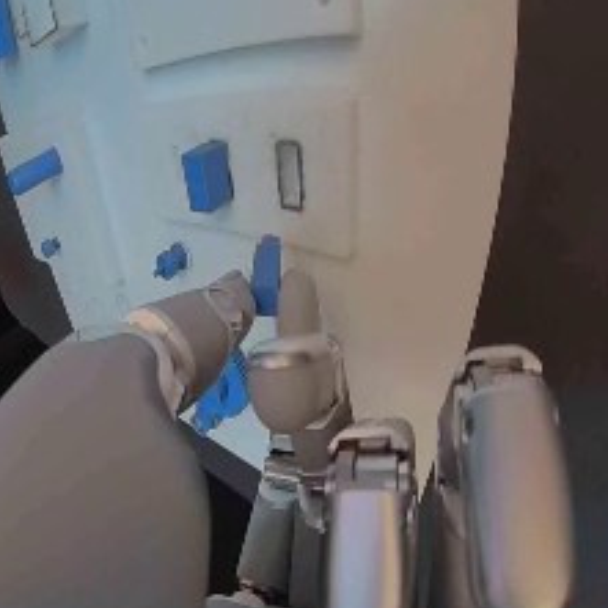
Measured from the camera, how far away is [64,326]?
38.3 centimetres

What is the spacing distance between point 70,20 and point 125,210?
100 millimetres

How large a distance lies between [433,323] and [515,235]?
42 millimetres

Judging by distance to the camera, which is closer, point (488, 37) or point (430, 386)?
point (488, 37)

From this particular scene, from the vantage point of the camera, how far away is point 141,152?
7.18 inches

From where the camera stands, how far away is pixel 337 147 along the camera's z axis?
0.435ft

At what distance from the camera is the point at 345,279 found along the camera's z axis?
0.161m

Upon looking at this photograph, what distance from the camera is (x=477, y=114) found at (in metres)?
0.109

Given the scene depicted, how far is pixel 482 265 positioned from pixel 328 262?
63mm

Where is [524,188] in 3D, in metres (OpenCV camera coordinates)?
(0.072, -0.032, 0.113)

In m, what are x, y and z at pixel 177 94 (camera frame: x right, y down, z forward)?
(-0.055, -0.081, 0.162)

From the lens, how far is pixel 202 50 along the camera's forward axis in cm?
13.9

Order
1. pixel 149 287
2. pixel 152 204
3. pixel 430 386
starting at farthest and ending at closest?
1. pixel 149 287
2. pixel 152 204
3. pixel 430 386

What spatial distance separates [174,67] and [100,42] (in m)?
0.058

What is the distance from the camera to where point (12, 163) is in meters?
0.251

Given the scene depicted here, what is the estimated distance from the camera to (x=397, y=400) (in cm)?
17.1

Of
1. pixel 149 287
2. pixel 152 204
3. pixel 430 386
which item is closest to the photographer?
pixel 430 386

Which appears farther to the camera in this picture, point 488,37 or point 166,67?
point 166,67

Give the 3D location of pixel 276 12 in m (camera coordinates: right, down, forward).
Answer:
(-0.006, -0.082, 0.119)

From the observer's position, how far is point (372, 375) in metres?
0.174

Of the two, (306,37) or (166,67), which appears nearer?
(306,37)

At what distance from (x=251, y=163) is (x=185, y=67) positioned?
4.9 cm
